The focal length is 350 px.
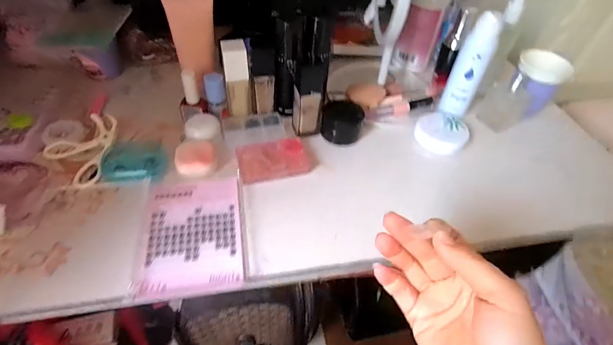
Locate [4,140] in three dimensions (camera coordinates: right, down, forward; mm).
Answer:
(-362, -39, 415)

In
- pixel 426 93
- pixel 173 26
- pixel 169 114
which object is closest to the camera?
pixel 173 26

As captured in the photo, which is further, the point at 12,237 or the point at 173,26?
the point at 173,26

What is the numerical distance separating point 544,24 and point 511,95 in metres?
0.416

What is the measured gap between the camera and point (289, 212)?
39.5cm

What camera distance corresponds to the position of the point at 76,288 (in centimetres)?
32.1

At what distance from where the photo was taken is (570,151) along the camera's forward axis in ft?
1.691

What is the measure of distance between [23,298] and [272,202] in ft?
0.810

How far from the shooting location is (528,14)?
0.776 m

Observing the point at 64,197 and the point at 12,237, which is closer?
the point at 12,237

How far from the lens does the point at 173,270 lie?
13.18 inches

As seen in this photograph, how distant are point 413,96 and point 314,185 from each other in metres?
0.239

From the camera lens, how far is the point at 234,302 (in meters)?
0.544

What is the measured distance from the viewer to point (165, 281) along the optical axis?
0.327 m

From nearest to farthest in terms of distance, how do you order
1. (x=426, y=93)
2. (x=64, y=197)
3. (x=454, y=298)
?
(x=454, y=298)
(x=64, y=197)
(x=426, y=93)

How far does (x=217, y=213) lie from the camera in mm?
385

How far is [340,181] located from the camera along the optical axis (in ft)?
1.428

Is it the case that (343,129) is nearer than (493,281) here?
No

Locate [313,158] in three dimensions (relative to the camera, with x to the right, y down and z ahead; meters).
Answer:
(0.009, -0.018, 0.454)

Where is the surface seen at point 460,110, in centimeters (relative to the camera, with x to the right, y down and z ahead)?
(23.3, -9.4, 52.2)

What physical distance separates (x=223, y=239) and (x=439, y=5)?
483mm

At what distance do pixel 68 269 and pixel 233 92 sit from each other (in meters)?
0.270

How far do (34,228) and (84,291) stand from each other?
0.103m
